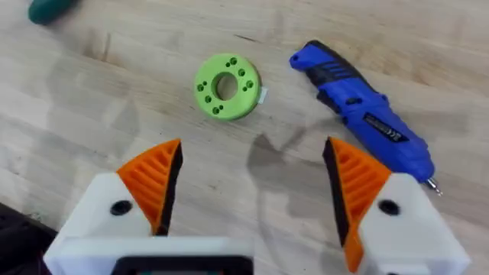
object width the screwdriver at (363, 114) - 5.0 centimeters.
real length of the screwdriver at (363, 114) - 22.6 centimeters.
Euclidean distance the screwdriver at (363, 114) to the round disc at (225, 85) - 18.3 centimeters.
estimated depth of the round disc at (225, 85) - 38.9 centimeters.
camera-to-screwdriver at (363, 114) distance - 30.6 centimeters.
